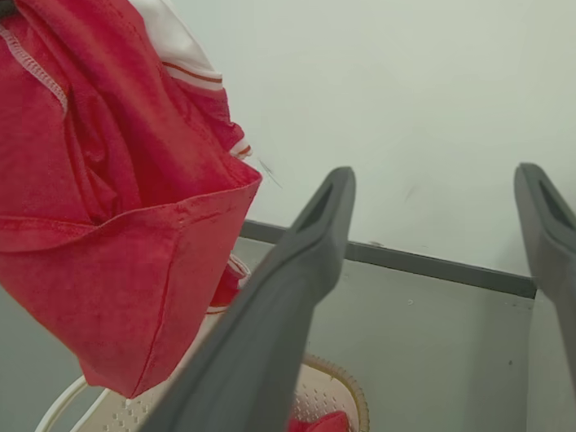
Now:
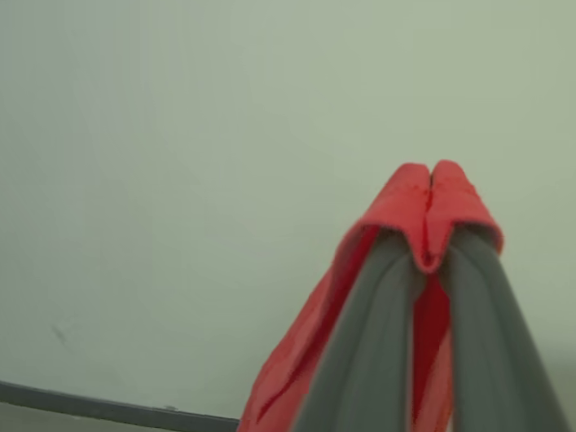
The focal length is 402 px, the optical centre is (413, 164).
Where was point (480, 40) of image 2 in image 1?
out of view
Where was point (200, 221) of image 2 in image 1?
[382, 53]
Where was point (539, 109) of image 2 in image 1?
out of view
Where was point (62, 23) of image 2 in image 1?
out of view
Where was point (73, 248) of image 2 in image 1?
[251, 100]
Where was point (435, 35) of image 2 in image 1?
out of view
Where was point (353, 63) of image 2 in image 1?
out of view
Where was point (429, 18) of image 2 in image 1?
out of view
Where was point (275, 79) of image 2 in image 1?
out of view
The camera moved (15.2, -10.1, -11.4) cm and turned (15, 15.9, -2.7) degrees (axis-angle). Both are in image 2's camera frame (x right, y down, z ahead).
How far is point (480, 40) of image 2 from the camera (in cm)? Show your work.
Same point in image 1: out of view, so can't triangulate
Depth ≈ 51.5 cm
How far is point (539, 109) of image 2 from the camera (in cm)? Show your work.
Same point in image 1: out of view, so can't triangulate
Depth ≈ 54.0 cm
